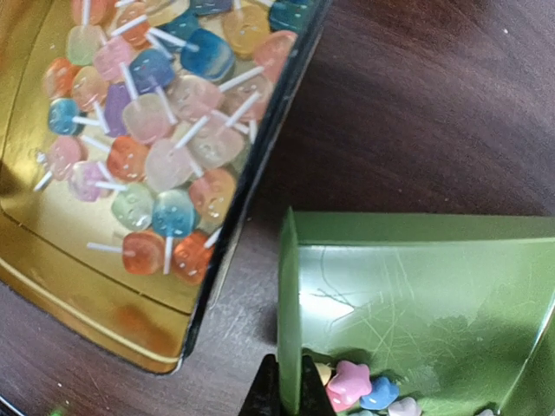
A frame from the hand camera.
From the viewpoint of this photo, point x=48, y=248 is 5.4 inches away.
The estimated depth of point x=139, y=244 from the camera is 5.2 inches.
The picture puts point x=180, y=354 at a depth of 4.0 inches.
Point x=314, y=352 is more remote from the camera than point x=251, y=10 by 1.1 inches.
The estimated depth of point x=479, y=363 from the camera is 5.9 inches.
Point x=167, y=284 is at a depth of 5.6 inches.
